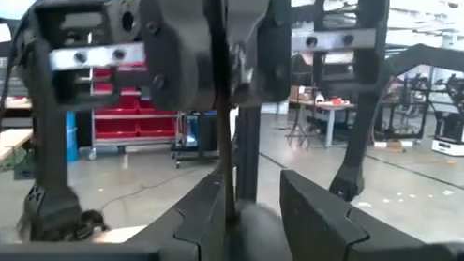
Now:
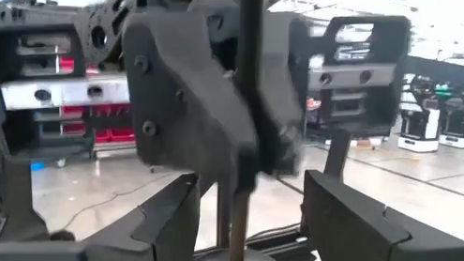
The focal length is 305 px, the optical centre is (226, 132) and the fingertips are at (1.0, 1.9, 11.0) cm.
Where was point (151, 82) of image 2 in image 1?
[159, 42]
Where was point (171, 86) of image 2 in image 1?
[173, 45]
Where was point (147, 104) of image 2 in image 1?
[156, 61]
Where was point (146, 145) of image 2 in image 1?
[158, 96]
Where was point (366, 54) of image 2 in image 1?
[354, 24]
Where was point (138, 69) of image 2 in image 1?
[149, 32]
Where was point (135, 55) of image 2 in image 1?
[147, 21]
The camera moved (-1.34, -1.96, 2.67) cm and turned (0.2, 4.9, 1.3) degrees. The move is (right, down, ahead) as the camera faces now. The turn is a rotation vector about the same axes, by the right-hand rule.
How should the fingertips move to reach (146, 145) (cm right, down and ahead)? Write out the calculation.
Same point in image 1: (158, 96)
Lens distortion: small
Without the rotation = (158, 96) rotated by (-0.2, -4.9, -1.3) degrees = (129, 98)
Disparity in y = 98 - 145 = -47 px
Pixels from centre = 98 - 132 = -34 px
Depth = (focal length · move down - pixels from centre · move ahead) / disparity = (305 · (-1.96) - (-34) · 2.67) / (-47) = (-597.8 - (-90.78)) / (-47) = -507.02 / (-47) = 10.8 cm
Right of the camera = (x - centre x) · depth / focal length = (146 - 226) · 10.8 / 305 = -2.8 cm
Down from the camera = (y - centre y) · depth / focal length = (145 - 132) · 10.8 / 305 = 0.5 cm
From the fingertips = (right, down, depth) - fingertips = (-2.8, 0.5, 10.8) - (1.0, 1.9, 11.0) = (-3.8, -1.4, -0.2) cm
If I closed now, would that point be between the fingertips? maybe
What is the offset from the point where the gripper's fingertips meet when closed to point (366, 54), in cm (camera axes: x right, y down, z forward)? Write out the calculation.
Same point in image 1: (354, 24)
Lens distortion: small
Without the rotation = (354, 24) rotated by (-0.2, -4.9, -1.3) degrees = (322, 26)
Disparity in x = 322 - 366 = -44 px
Pixels from centre = 322 - 226 = 96 px
Depth = (focal length · move right - pixels from centre · move ahead) / disparity = (305 · (-1.34) - 96 · 2.67) / (-44) = (-408.7 - 256.32) / (-44) = -665.02 / (-44) = 15.1 cm
Right of the camera = (x - centre x) · depth / focal length = (366 - 226) · 15.1 / 305 = 6.9 cm
Down from the camera = (y - centre y) · depth / focal length = (54 - 132) · 15.1 / 305 = -3.9 cm
From the fingertips = (right, down, depth) - fingertips = (6.9, -3.9, 15.1) - (1.0, 1.9, 11.0) = (5.9, -5.8, 4.1) cm
If I closed now, would that point be between the fingertips? no
